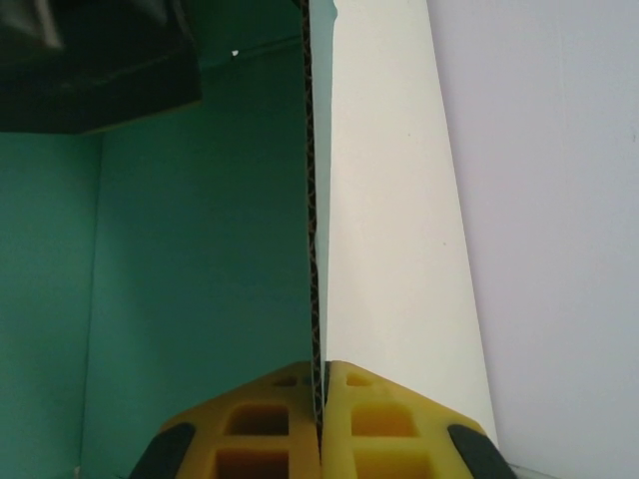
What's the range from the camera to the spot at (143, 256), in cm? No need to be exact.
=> 14
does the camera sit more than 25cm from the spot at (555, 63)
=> Yes.
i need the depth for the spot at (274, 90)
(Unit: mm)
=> 130
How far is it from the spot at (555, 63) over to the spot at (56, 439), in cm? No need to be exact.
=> 48
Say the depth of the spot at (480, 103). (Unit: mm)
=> 436
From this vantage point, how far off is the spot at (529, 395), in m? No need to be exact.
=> 0.56
